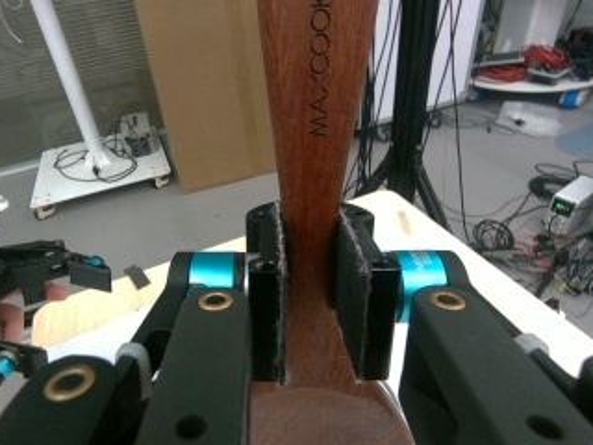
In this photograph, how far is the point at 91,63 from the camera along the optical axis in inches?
81.63

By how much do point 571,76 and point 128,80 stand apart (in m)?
2.56

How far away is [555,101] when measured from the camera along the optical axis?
2.53m

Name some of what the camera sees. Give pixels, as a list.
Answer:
- brown wooden spoon [317,139]

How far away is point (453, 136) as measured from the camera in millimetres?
2297

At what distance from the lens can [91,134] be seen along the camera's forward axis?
196.1cm

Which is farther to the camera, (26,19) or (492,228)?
(26,19)

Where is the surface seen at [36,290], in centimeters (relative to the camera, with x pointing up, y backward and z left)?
(-5.9, -33.1, 22.6)

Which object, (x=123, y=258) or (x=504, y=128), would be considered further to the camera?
(x=504, y=128)

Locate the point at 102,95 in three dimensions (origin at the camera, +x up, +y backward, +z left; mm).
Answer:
(716, -2182, 1091)

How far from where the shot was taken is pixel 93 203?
6.335 feet

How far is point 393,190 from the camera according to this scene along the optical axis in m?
1.50

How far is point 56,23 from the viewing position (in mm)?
1590

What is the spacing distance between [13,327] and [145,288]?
224 mm

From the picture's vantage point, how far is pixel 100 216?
72.39 inches

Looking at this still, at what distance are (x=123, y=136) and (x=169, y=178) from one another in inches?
16.42

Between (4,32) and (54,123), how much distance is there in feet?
1.67

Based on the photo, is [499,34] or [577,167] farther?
[499,34]
